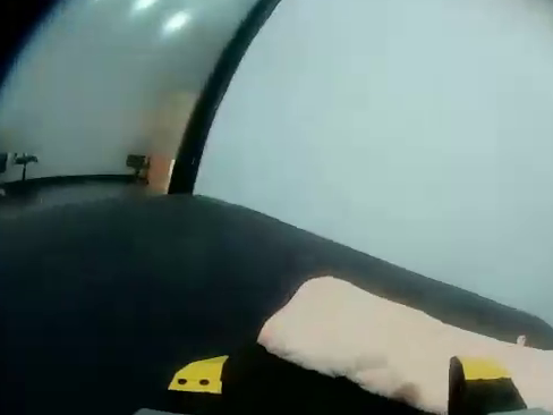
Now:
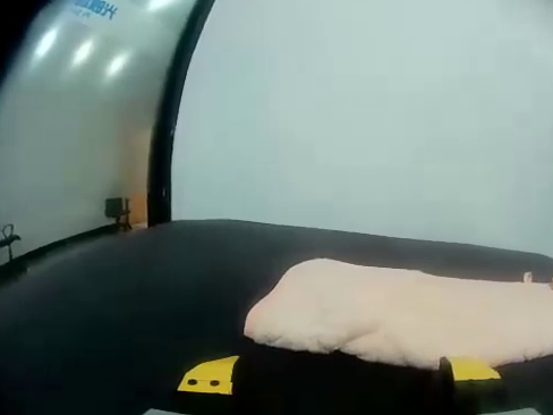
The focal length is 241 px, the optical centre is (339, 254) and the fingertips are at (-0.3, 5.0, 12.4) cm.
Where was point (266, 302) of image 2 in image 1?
[284, 310]
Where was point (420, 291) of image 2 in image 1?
[426, 335]
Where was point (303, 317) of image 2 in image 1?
[315, 335]
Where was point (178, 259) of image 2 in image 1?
[201, 240]
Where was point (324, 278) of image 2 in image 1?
[339, 299]
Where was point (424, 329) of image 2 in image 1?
[426, 371]
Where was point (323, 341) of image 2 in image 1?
[332, 366]
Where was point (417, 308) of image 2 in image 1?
[423, 351]
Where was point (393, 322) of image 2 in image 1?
[400, 360]
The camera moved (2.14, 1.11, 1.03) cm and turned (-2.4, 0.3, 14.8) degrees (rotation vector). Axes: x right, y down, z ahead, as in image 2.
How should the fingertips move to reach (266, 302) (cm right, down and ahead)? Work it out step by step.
In image 1: (284, 310)
Lens distortion: small
With the camera's turn undone = (284, 310) rotated by (2.4, -0.3, -14.8) degrees = (298, 312)
Shift in x = 298 − 266 = 32 px
Pixels from centre = 298 − 339 = -41 px
Depth = (focal length × move right − pixels from centre × move ahead) / shift = (241 × 2.14 − (-41) × 1.03) / 32 = (515.74 − (-42.23)) / 32 = 557.97 / 32 = 17.4 cm
Right of the camera ≈ -5.5 cm
Down from the camera ≈ 3.6 cm
From the fingertips = (right, down, depth) − fingertips = (-5.5, 3.6, 17.4) − (-0.3, 5.0, 12.4) = (-5.2, -1.4, 5.0) cm
Between the fingers? no
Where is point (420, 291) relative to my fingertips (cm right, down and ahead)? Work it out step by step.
In image 1: (426, 335)
Lens distortion: too large to triangulate
Depth by eye ≈ 17.7 cm
Right of the camera ≈ 6.3 cm
Down from the camera ≈ 2.9 cm
From the fingertips = (right, down, depth) − fingertips = (6.3, 2.9, 17.7) − (-0.3, 5.0, 12.4) = (6.6, -2.1, 5.3) cm
Between the fingers? no
